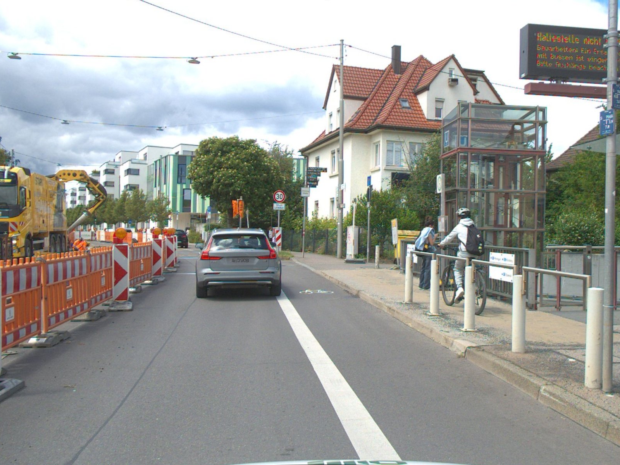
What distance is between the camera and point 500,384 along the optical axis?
6073 millimetres

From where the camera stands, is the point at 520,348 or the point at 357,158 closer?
the point at 520,348

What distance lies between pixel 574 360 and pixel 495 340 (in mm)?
1145

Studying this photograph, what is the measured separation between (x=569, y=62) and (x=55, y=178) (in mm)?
31596

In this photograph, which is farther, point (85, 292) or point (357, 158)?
point (357, 158)

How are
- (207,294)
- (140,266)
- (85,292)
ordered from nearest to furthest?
(85,292) → (207,294) → (140,266)

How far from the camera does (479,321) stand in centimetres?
900

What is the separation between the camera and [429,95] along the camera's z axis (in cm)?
3936

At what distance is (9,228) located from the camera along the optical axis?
928 inches

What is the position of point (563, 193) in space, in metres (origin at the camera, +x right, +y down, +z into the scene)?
(16.60, -2.46, 40.60)

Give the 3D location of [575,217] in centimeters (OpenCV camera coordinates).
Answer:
(1218, -63, 2845)

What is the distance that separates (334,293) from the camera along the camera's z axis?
13973 mm

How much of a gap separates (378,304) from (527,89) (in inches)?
233

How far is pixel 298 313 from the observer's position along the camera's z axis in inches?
426

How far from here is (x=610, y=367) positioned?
6142 mm

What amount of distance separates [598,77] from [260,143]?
3704 cm

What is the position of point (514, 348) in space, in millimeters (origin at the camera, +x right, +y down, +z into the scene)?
(2312, 1253, 7039)

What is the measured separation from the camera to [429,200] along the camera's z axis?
2807cm

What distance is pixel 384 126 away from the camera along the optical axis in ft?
123

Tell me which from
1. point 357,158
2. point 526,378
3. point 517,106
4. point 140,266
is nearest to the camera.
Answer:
point 526,378

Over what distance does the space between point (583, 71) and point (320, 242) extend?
27.5 m

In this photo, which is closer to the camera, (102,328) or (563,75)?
(563,75)

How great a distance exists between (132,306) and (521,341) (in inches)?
289
